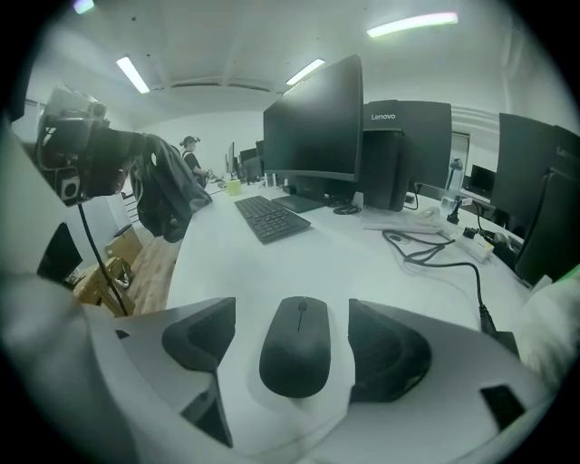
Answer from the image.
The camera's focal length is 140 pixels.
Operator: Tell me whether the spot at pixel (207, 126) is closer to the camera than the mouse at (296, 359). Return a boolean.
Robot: False
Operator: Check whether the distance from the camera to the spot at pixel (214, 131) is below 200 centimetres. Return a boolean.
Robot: False
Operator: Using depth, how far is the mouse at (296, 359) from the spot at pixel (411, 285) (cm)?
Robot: approx 20.1 centimetres
